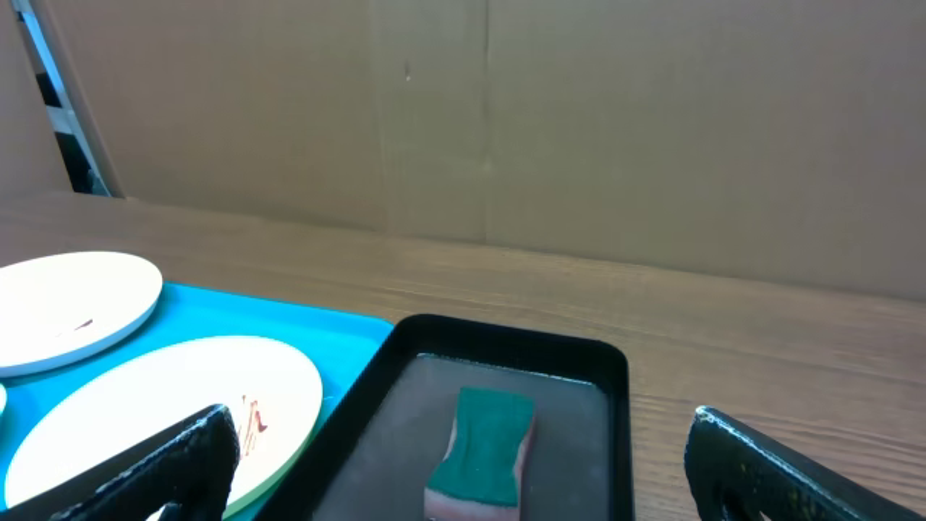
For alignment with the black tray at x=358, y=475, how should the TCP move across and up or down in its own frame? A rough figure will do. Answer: 7 cm to the left and 18 cm down
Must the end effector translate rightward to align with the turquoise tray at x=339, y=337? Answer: no
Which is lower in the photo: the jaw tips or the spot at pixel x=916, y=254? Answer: the jaw tips
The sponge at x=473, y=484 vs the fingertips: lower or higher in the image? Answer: lower
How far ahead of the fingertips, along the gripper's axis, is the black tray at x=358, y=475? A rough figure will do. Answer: 15 cm
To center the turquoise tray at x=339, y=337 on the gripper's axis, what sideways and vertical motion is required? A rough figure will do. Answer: 12 cm to the left and 18 cm down
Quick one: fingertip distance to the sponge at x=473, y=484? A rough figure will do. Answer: 20 cm
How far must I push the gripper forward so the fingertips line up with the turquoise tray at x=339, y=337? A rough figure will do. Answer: 30 cm
